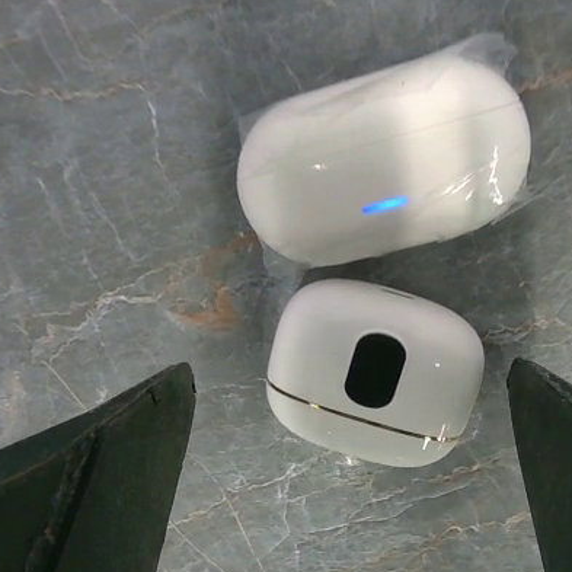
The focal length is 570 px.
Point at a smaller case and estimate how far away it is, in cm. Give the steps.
Location: (376, 370)
Edges: (274, 342), (474, 404)
Apparent span = sqrt((474 - 274)^2 + (404 - 342)^2) = 209 px
Actual span ≈ 5.2 cm
Distance = focal length * actual span / apparent span = 570 * 5.2 / 209 = 14.2 cm
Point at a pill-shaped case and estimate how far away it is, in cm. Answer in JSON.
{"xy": [386, 166], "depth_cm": 12.2}
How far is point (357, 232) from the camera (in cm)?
13.0
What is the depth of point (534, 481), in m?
0.128
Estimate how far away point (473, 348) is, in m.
0.139
